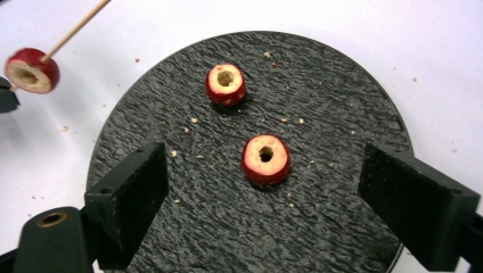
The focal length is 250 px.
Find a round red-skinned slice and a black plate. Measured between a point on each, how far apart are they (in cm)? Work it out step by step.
Round red-skinned slice: at (265, 155), depth ~ 15.4 cm
Black plate: at (234, 229), depth ~ 15.1 cm
Offset across the image ~ 4.9 cm
Depth offset = 15.4 - 15.1 = 0.3 cm
Straight-line distance = sqrt(offset across the image**2 + depth offset**2) = sqrt(4.9**2 + 0.3**2) = 4.9 cm
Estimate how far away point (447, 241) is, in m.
0.064
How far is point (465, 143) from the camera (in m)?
0.158
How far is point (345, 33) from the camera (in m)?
0.214
